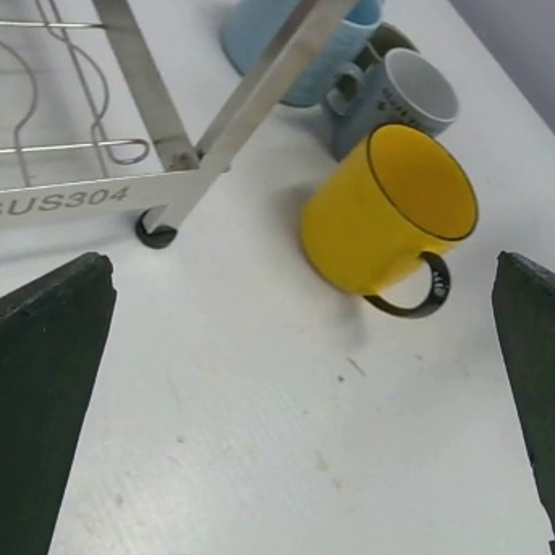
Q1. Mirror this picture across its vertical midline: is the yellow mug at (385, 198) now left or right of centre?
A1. left

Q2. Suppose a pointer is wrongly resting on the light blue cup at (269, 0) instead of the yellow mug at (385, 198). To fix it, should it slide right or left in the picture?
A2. right

